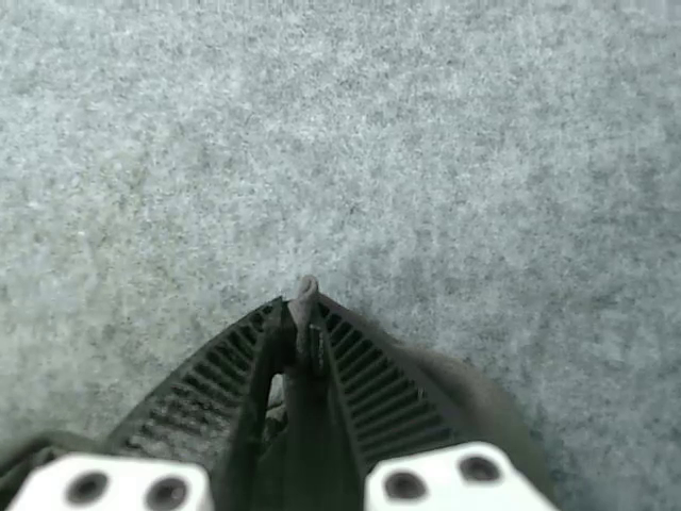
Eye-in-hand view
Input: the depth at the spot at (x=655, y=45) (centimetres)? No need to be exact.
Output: Roughly 13 centimeters from the viewpoint.
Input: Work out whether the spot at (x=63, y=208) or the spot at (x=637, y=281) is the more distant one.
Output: The spot at (x=63, y=208).
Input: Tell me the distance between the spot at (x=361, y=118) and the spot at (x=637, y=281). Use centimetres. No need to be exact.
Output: My estimate is 9 centimeters.
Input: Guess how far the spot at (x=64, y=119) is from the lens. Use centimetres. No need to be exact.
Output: Depth: 16 centimeters.
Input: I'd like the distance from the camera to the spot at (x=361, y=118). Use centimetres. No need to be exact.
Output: Estimated at 14 centimeters.
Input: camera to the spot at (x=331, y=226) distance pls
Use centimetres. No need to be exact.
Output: Somewhere near 14 centimeters.
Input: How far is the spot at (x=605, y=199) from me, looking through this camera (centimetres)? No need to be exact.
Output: 13 centimeters from the camera.
